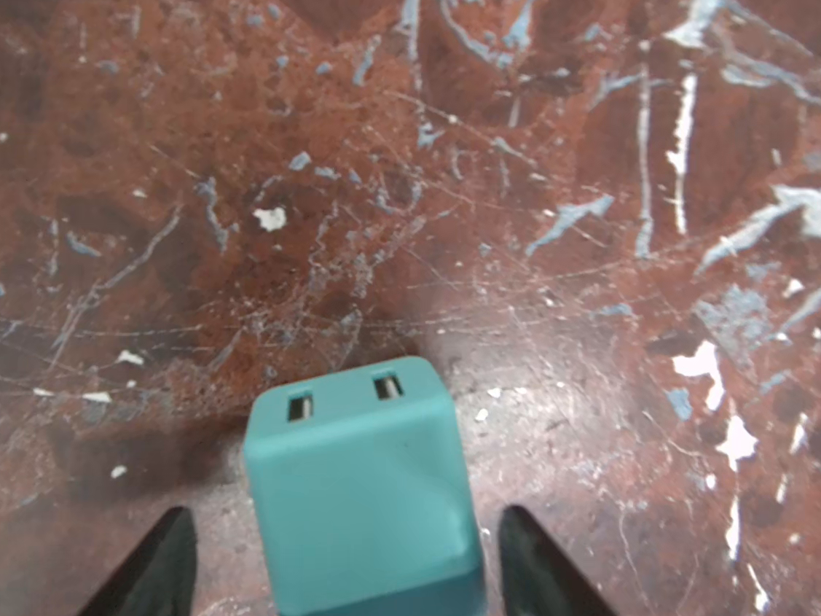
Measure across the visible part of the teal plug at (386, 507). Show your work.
Actual size ≈ 3.5 cm
Endpoints: (261, 535), (469, 490)
Size in the image = √((469 − 261)² + (535 − 490)²) = 213 px
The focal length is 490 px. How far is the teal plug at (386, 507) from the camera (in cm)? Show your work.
Depth = focal length × actual size / size in the image = 490 × 3.5 / 213 = 8.1 cm
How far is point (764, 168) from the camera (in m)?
0.112
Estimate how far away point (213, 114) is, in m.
0.101
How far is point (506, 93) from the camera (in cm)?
10.5
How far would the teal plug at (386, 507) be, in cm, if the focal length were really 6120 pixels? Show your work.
Depth = focal length × actual size / size in the image = 6120 × 3.5 / 213 = 100.6 cm
